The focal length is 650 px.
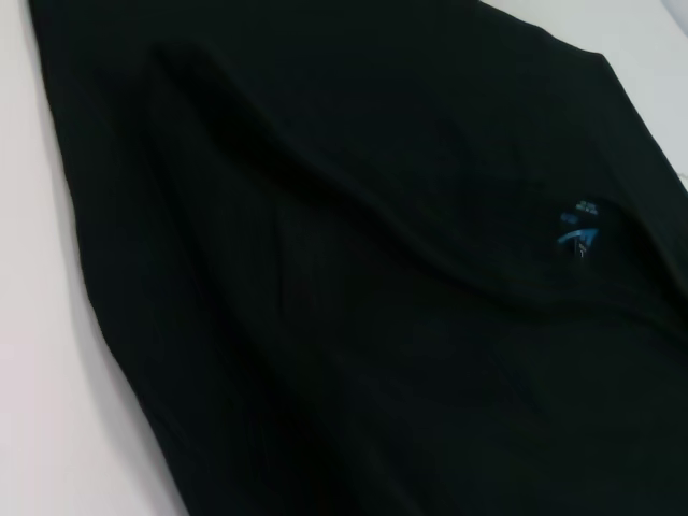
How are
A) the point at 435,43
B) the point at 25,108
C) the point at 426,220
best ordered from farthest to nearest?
1. the point at 435,43
2. the point at 426,220
3. the point at 25,108

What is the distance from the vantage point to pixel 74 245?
0.204 meters

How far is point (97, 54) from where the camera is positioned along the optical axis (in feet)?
0.824

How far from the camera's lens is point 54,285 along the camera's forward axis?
19.4 cm

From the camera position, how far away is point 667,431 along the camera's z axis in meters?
0.336

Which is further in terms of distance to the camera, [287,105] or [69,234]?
[287,105]

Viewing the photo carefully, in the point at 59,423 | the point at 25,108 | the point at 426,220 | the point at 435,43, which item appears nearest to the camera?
the point at 59,423

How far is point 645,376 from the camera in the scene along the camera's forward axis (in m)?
0.352

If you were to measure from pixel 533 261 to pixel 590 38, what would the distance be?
0.394m

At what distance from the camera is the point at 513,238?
35.1 cm

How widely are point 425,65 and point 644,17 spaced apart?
580mm

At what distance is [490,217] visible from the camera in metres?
0.350

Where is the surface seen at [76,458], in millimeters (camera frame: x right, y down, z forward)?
(-68, 51, 172)

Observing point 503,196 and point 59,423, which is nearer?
point 59,423

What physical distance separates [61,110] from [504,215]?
0.751 feet

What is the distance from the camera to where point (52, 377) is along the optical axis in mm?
180

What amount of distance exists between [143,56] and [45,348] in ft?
0.439

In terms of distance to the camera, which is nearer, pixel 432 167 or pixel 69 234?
pixel 69 234

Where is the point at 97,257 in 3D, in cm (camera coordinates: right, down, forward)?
(-7.5, -0.1, 20.6)

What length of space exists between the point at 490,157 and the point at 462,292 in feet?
0.377

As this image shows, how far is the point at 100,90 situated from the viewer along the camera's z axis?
24.3 centimetres

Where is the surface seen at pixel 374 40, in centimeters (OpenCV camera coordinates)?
(2.2, -12.9, 38.2)

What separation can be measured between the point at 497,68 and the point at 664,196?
0.167 metres
